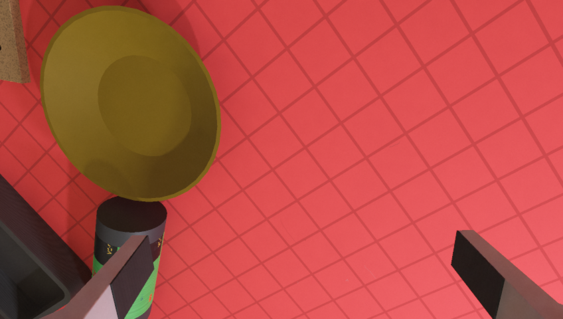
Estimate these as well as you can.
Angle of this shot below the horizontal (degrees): 68
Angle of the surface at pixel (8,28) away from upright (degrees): 90
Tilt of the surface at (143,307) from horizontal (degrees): 73
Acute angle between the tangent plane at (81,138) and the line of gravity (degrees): 51
